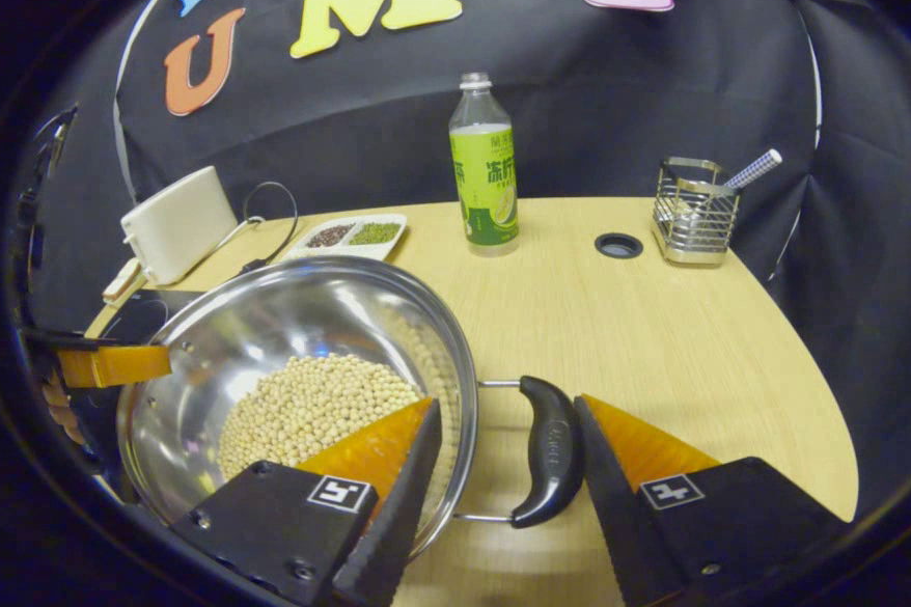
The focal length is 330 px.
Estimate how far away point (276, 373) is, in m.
0.211
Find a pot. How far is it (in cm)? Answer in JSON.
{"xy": [325, 304], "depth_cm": 22.5}
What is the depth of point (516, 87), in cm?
49.2
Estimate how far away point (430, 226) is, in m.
0.448
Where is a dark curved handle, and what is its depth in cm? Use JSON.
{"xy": [555, 451], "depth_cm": 10.9}
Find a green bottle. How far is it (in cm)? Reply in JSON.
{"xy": [481, 122], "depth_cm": 28.4}
